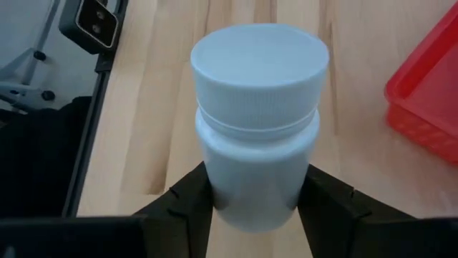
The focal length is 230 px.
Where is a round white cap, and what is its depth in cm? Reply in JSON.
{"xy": [260, 61], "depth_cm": 5.6}
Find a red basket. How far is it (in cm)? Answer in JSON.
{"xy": [422, 86], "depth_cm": 16.5}
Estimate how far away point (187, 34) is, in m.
0.245
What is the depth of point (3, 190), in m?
0.482
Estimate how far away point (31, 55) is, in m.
1.710
